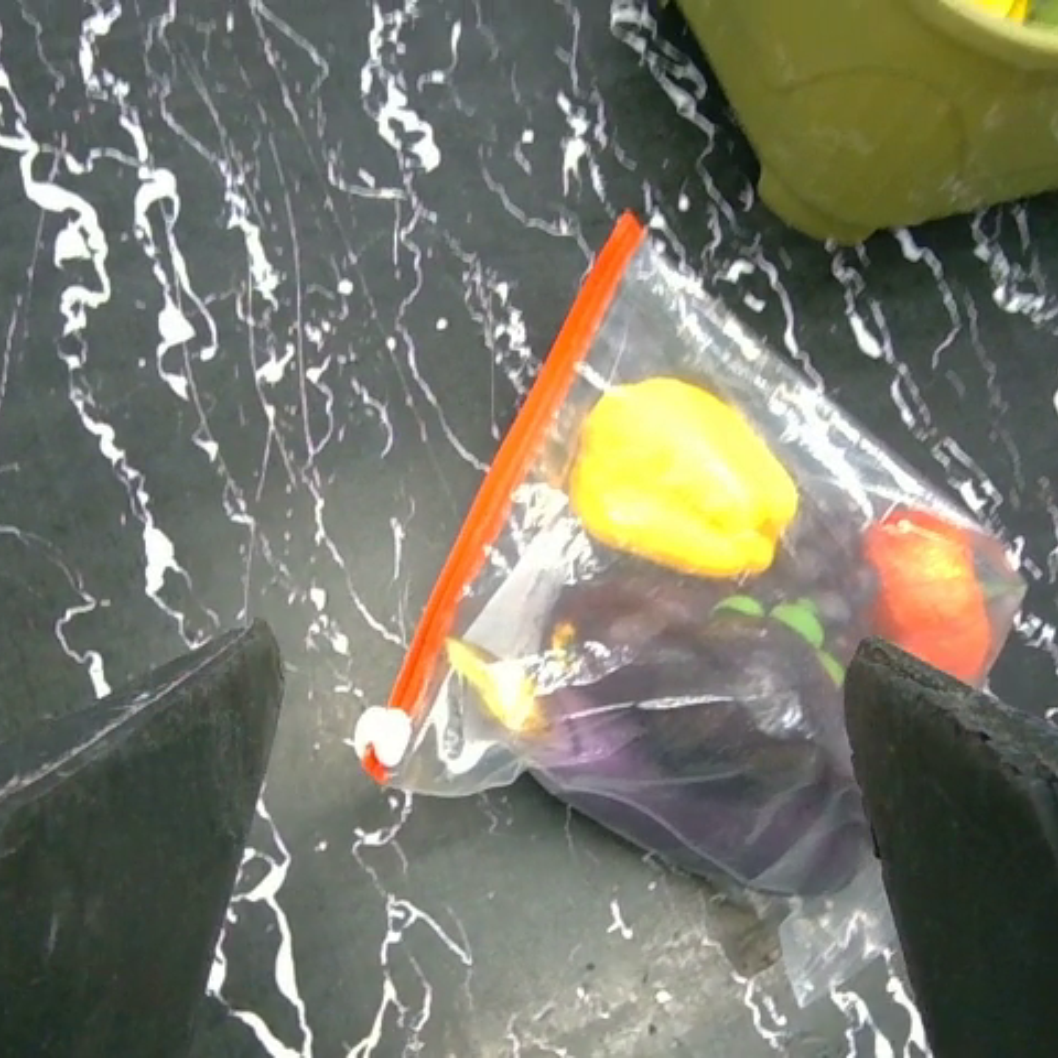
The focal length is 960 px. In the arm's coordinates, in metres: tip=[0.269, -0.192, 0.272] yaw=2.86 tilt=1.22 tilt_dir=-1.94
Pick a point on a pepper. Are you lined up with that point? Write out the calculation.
Pepper: at (679, 483)
Where the gripper would land if lowered vertically: (446, 762)
Offset right in the picture: about 0.089 m
Offset up in the picture: about 0.112 m
Picture right, in the arm's axes = (cos(yaw), sin(yaw)) = (cos(2.86), sin(2.86)) = (-0.961, 0.278)
Picture up, in the arm's axes = (-sin(yaw), cos(yaw)) = (-0.278, -0.961)
Move = offset right * picture right + offset up * picture up = 0.089 * (-0.961, 0.278) + 0.112 * (-0.278, -0.961) = (-0.117, -0.083) m
New position = tip + move = (0.269, -0.192) + (-0.117, -0.083) = (0.152, -0.275) m
Length of the move = sqrt((-0.117)^2 + (-0.083)^2) = 0.143 m
Lined up (within 0.02 m)? 0.143 >= 0.02, so no
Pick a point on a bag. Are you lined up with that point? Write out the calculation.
Bag: at (699, 538)
Where the gripper would land if lowered vertically: (446, 762)
Offset right in the picture: about 0.097 m
Offset up in the picture: about 0.090 m
Picture right, in the arm's axes = (cos(yaw), sin(yaw)) = (cos(2.86), sin(2.86)) = (-0.961, 0.278)
Picture up, in the arm's axes = (-sin(yaw), cos(yaw)) = (-0.278, -0.961)
Move = offset right * picture right + offset up * picture up = 0.097 * (-0.961, 0.278) + 0.090 * (-0.278, -0.961) = (-0.118, -0.060) m
New position = tip + move = (0.269, -0.192) + (-0.118, -0.060) = (0.151, -0.252) m
Length of the move = sqrt((-0.118)^2 + (-0.060)^2) = 0.132 m
Lined up (within 0.02 m)? 0.132 >= 0.02, so no
